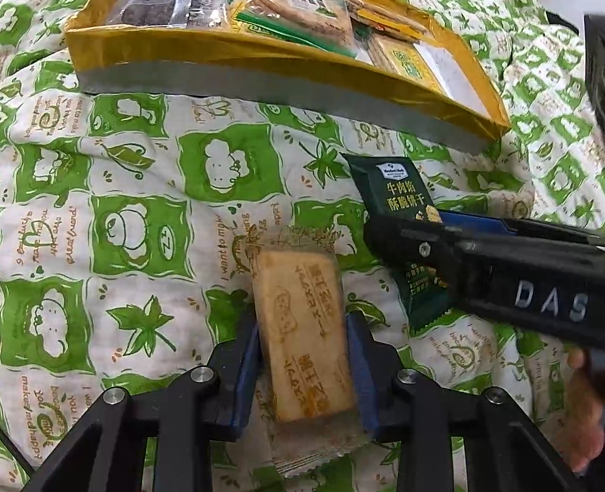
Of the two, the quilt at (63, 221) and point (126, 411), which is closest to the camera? point (126, 411)
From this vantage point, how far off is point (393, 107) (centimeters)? 15.5
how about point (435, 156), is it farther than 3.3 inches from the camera Yes
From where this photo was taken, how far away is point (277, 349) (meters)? 0.098
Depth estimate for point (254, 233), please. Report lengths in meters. 0.121
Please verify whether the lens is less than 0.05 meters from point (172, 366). No
